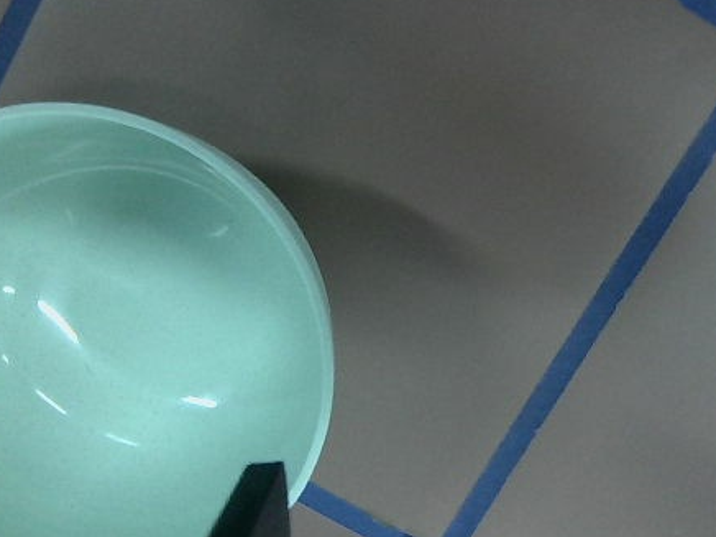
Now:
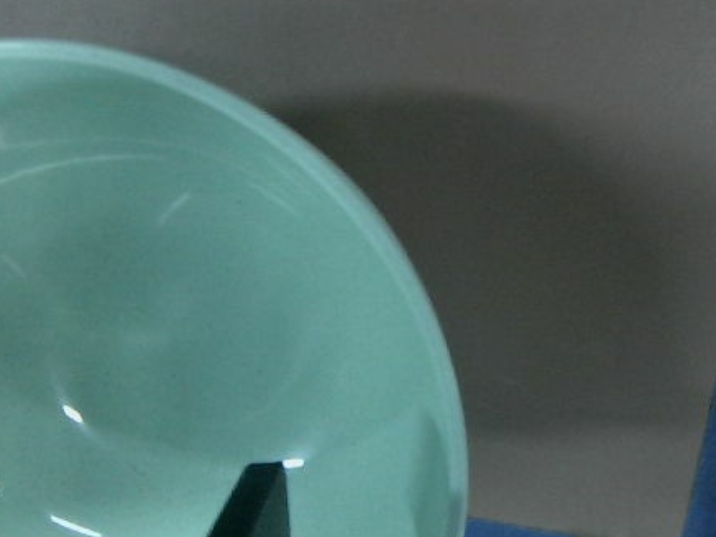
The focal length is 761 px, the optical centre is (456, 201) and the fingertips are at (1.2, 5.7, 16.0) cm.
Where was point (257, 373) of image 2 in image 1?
[197, 334]
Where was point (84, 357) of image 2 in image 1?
[83, 288]
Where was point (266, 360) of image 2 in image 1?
[207, 328]
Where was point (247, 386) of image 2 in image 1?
[187, 341]
